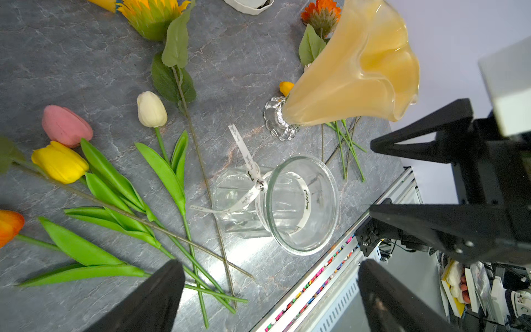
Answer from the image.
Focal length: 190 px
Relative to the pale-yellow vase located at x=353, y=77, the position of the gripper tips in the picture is lower.
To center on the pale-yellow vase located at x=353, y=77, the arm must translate right.
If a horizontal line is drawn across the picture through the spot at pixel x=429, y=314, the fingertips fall above it.
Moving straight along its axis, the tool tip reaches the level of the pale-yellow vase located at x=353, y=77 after 15 centimeters.
